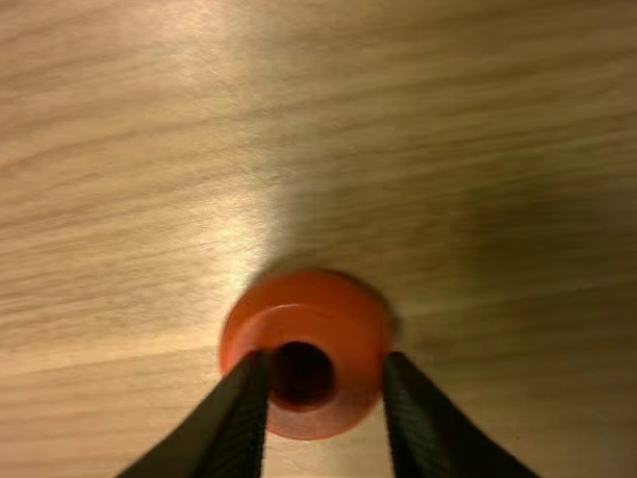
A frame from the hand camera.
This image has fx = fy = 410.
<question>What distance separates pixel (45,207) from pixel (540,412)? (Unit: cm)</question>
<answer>About 15 centimetres</answer>
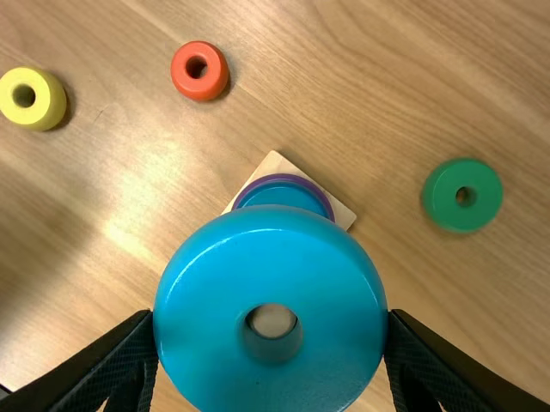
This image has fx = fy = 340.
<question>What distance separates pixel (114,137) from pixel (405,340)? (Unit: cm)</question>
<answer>About 27 centimetres</answer>
